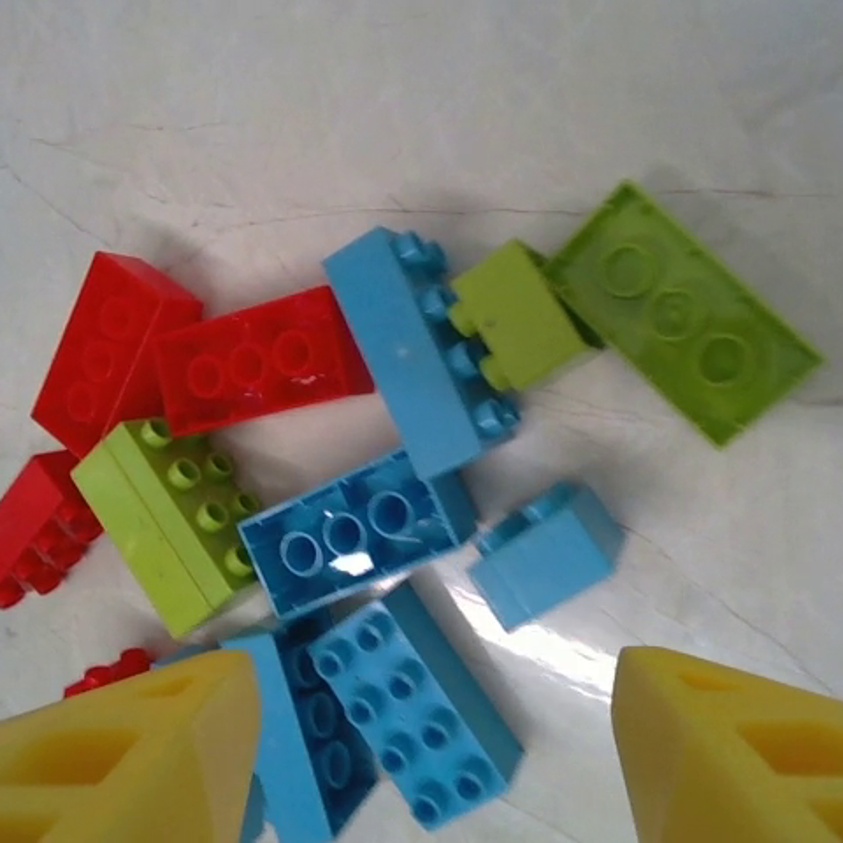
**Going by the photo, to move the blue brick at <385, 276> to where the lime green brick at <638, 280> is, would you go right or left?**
right

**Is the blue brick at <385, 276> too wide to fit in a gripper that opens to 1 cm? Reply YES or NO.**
YES

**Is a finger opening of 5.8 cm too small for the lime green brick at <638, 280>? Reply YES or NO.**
NO

